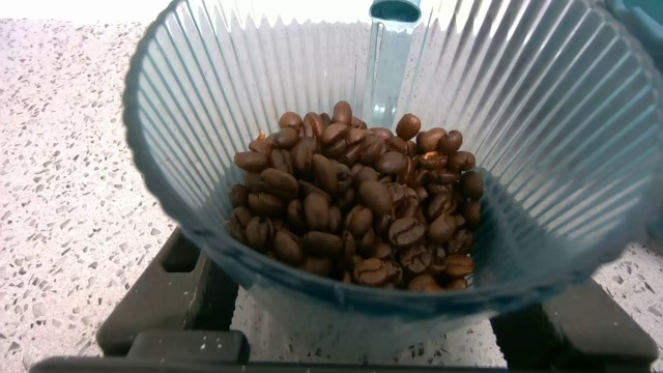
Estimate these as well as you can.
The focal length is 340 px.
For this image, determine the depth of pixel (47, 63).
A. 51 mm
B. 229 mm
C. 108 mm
B
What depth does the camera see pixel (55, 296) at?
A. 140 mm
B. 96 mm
A
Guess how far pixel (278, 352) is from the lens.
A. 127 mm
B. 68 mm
A
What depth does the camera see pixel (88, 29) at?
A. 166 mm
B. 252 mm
B
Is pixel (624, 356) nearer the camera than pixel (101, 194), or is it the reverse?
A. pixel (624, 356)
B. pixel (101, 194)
A
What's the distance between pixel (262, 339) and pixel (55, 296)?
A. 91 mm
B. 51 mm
A
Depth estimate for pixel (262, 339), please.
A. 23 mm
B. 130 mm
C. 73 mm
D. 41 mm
B
